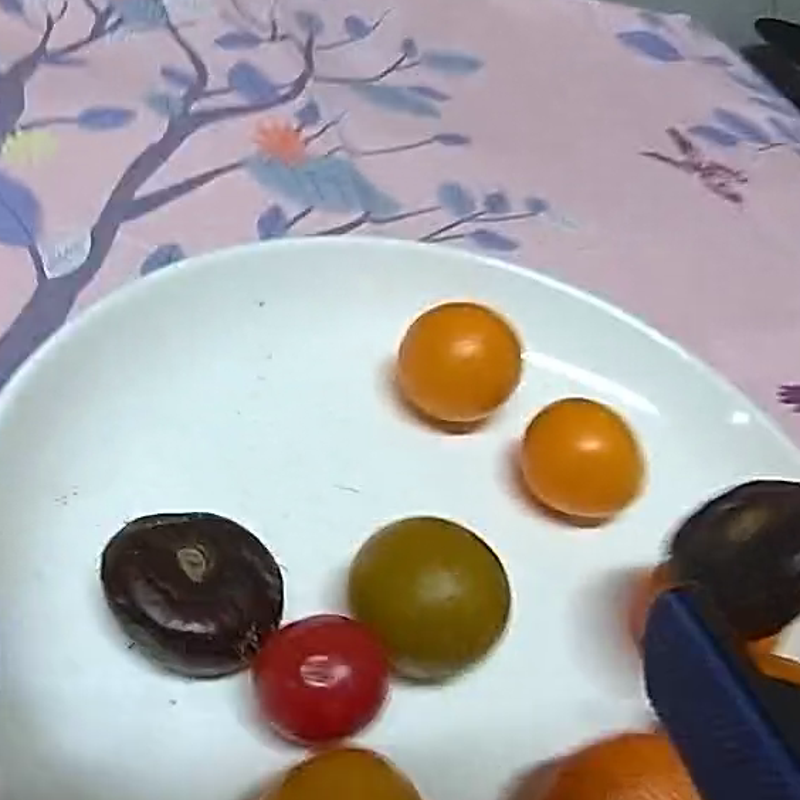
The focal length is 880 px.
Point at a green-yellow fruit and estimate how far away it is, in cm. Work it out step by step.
Pixel: (427, 597)
Opposite edges: (376, 636), (490, 548)
Size in the image = √((490 - 376)² + (636 - 548)²) = 144 px
Actual size ≈ 3.3 cm
Distance = focal length · actual size / size in the image = 880 · 3.3 / 144 = 20.2 cm
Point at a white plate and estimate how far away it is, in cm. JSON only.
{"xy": [185, 406], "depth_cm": 24.9}
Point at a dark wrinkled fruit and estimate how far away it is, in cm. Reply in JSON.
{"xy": [193, 590], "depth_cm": 18.6}
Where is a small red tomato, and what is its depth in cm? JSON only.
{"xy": [319, 678], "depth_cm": 17.0}
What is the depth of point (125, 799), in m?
0.165
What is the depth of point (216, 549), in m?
0.197
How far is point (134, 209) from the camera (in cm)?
32.7
